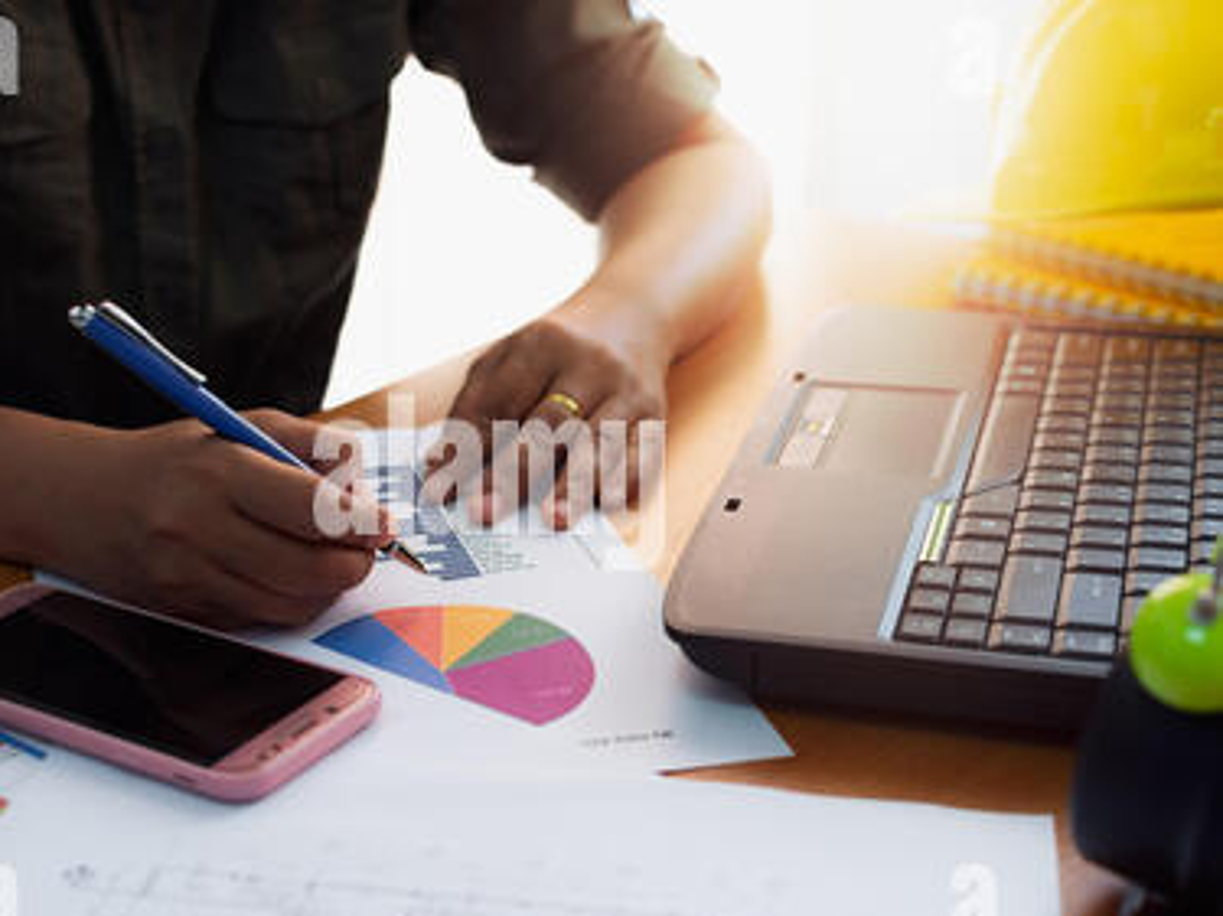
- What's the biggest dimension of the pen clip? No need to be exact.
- 0.04 m.
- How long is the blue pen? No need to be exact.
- 0.13 m.
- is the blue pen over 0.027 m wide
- No.
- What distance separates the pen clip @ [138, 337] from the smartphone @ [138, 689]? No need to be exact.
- 0.11 m.
